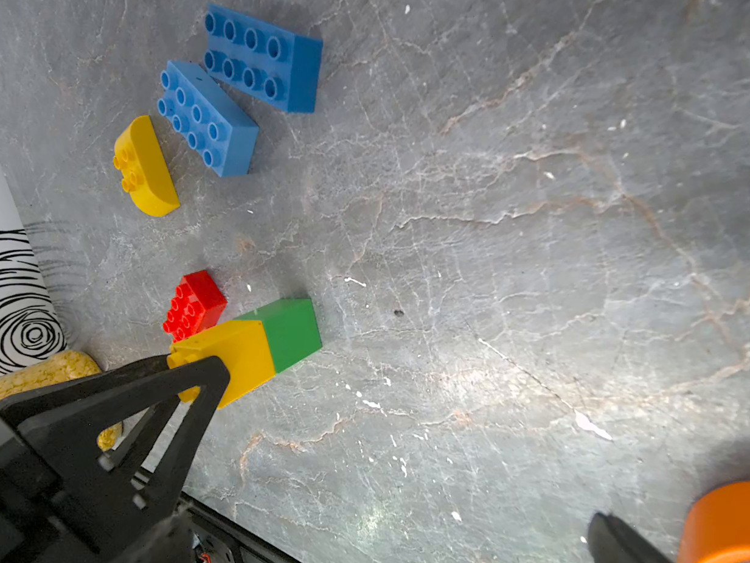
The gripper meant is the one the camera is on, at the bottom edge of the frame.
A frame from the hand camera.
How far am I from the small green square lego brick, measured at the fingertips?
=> ~16.7 cm
